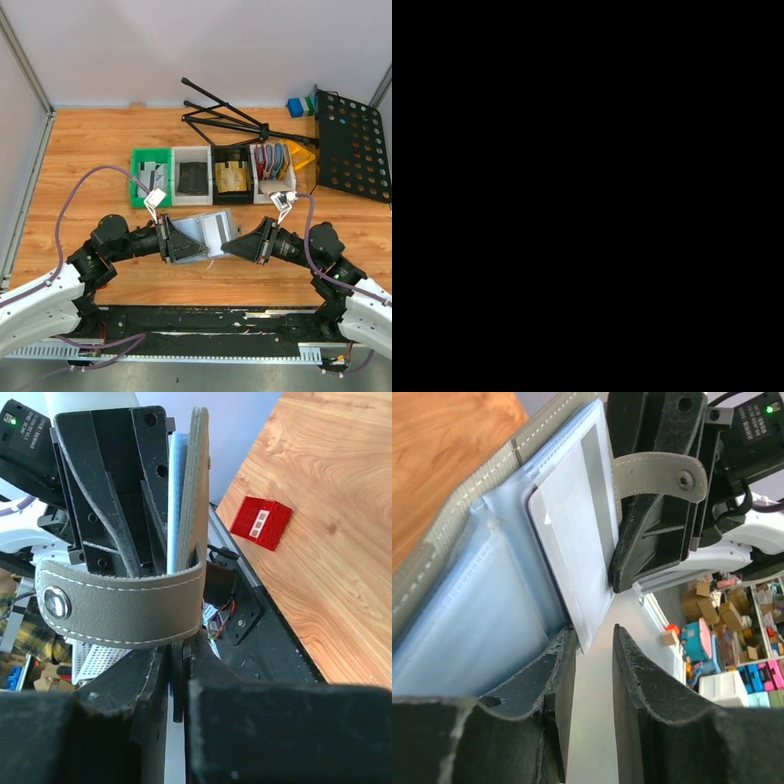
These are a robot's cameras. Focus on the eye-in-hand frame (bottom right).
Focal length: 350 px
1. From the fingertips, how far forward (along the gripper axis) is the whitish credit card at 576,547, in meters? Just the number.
0.014
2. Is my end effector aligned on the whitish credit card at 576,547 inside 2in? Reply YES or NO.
YES
